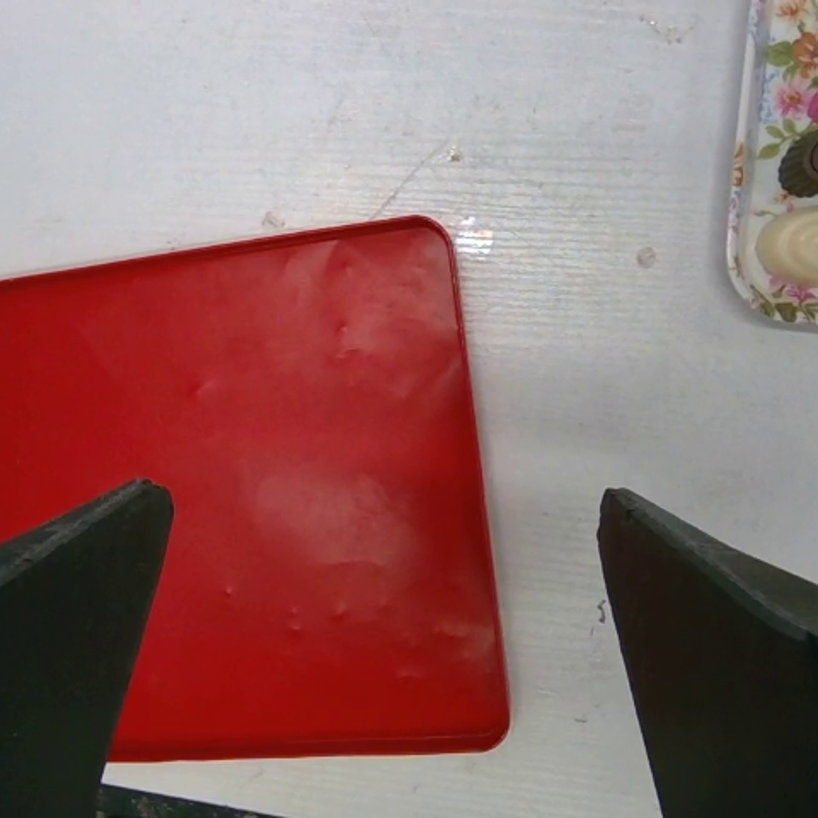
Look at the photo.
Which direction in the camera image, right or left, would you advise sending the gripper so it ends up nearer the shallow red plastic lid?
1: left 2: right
1
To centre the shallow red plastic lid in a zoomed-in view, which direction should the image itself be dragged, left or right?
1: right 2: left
1
